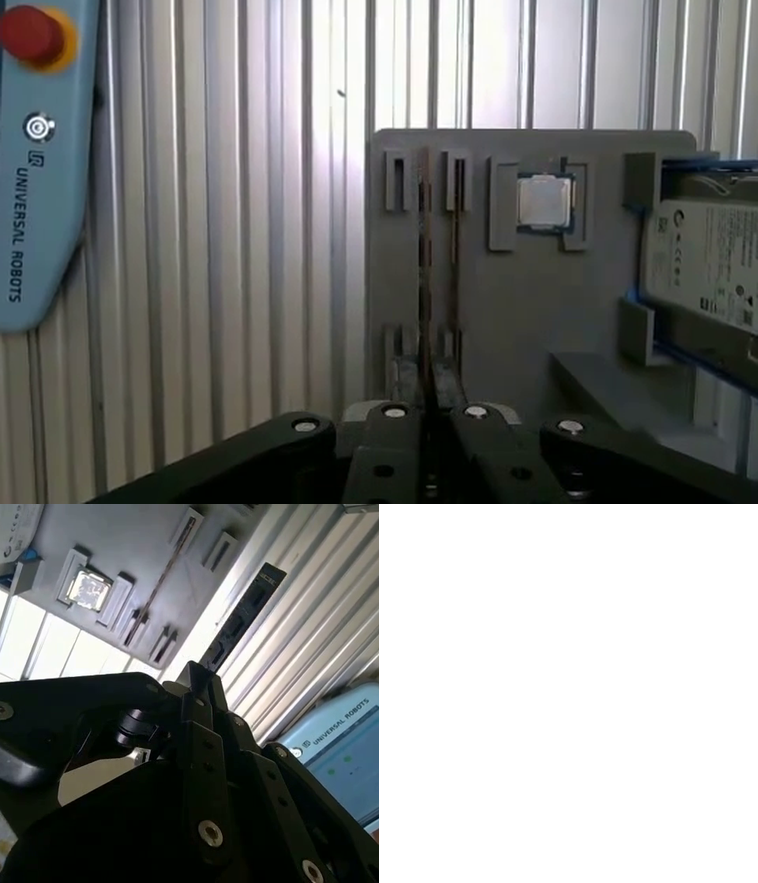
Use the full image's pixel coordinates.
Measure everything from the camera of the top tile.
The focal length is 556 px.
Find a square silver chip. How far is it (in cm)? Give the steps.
Pixel: (545, 203)
Edges: (544, 174), (544, 230)
Size in the image = 230 - 174 = 56 px
Actual size ≈ 3.4 cm
Depth = focal length * actual size / size in the image = 556 * 3.4 / 56 = 33.8 cm
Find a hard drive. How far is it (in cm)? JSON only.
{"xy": [724, 254], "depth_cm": 26.7}
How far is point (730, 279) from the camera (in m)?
0.26
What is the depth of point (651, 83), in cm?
35.0
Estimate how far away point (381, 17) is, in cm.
34.4
